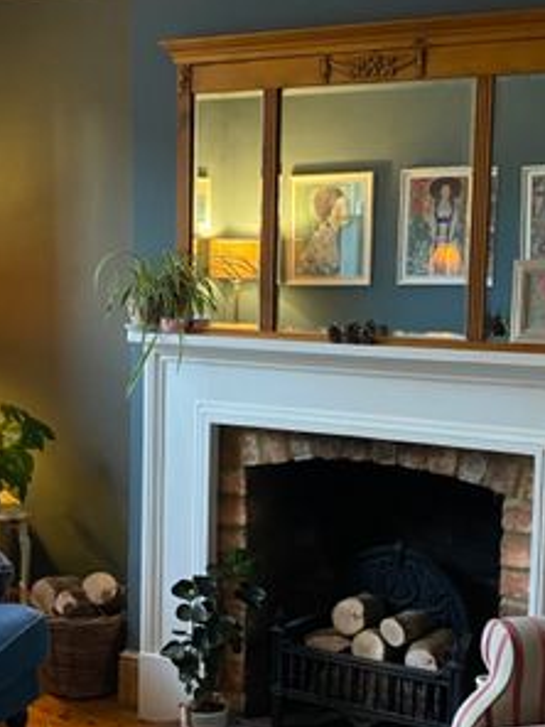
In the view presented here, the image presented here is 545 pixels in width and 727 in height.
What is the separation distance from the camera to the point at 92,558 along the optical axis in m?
4.26

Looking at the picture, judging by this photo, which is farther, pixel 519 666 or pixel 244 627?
pixel 244 627

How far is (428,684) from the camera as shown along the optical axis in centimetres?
347

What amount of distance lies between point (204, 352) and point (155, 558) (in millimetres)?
703

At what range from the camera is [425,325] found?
334 centimetres

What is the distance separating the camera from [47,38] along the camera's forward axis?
4.17 m

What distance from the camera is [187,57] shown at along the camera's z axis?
11.6 ft

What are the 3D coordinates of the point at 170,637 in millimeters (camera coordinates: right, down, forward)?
(-331, 887, 3730)

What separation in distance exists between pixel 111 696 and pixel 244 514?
83 cm

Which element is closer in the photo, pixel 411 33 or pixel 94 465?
pixel 411 33

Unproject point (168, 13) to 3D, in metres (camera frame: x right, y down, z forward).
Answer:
(-0.33, -1.09, 3.60)

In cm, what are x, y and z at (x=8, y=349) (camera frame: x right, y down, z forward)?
(-101, -5, 435)

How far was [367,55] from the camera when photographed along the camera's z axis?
130 inches

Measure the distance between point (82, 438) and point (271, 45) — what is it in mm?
1613

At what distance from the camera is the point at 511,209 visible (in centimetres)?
320

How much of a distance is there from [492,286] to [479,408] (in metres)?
0.34

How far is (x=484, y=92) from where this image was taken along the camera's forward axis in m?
3.19

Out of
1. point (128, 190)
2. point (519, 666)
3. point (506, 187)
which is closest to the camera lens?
point (519, 666)

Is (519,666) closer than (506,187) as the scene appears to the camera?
Yes

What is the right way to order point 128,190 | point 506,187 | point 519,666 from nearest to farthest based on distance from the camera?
point 519,666
point 506,187
point 128,190

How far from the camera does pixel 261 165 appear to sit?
3515 mm

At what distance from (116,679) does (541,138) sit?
2.23 metres

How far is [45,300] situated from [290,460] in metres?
1.23
